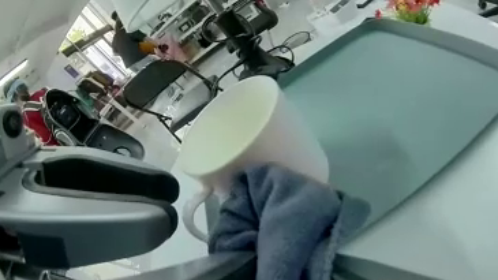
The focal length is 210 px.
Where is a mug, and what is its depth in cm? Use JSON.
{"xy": [249, 124], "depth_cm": 12.9}
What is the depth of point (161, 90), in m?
1.073
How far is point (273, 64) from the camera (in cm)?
30.1
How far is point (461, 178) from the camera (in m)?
0.113
